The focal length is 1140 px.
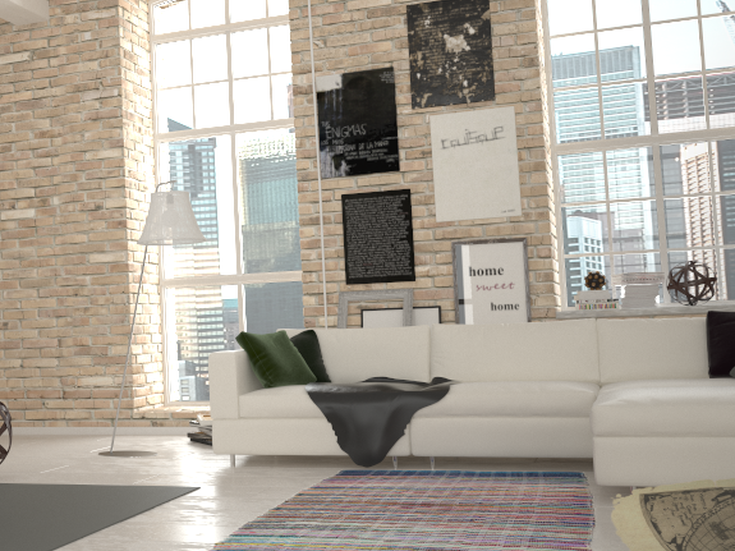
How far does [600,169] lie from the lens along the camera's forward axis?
905cm

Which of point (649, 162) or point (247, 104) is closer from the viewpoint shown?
point (649, 162)

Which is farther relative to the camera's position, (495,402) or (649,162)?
(649,162)

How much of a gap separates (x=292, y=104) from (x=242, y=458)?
3.53 m

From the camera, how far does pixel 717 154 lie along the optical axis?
8896 mm

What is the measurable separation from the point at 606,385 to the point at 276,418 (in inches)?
72.4

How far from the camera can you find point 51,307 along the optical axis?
922 cm

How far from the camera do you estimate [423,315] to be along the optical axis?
8542 mm

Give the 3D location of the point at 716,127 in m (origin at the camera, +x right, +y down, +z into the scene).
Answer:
(2.44, -1.07, 8.91)

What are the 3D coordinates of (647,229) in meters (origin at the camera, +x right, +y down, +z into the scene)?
(1.99, -0.34, 8.98)

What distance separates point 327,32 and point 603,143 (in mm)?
2194

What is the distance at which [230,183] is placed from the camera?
9651 millimetres

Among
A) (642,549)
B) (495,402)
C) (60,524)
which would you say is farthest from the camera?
(495,402)

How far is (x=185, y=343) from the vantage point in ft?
31.8

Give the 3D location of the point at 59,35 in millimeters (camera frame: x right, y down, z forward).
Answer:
(-2554, -2032, 9287)

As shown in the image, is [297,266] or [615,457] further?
[297,266]

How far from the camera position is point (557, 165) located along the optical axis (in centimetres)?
910

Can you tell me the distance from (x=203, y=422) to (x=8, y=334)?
2.37 meters

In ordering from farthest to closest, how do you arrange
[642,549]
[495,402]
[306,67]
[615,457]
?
[306,67] → [495,402] → [615,457] → [642,549]

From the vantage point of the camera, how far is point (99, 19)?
922cm

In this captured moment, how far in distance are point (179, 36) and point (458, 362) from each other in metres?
4.25

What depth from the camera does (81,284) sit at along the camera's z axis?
30.1ft

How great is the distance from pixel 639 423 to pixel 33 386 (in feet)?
18.4
